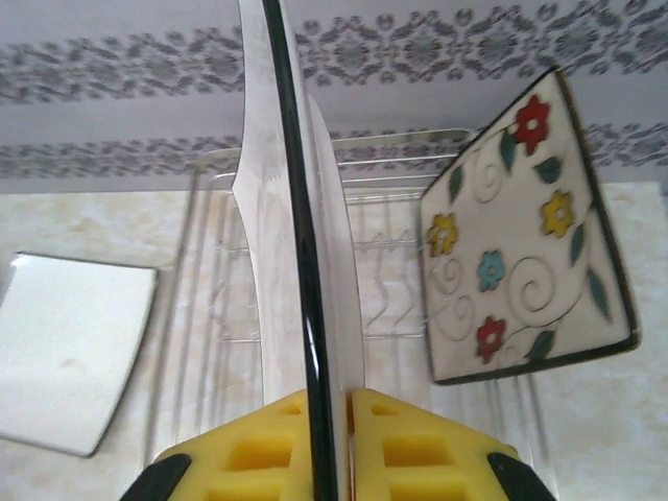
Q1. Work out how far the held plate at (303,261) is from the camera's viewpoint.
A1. About 70mm

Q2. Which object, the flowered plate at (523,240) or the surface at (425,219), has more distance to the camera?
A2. The surface at (425,219)

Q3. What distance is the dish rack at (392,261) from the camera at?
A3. About 488mm

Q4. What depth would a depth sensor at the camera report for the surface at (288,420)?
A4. About 75mm

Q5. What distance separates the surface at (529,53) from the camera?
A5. About 337mm

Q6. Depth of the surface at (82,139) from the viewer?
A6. About 484mm

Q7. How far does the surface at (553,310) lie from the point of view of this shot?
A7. About 279mm

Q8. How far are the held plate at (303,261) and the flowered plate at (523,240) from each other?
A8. About 290mm

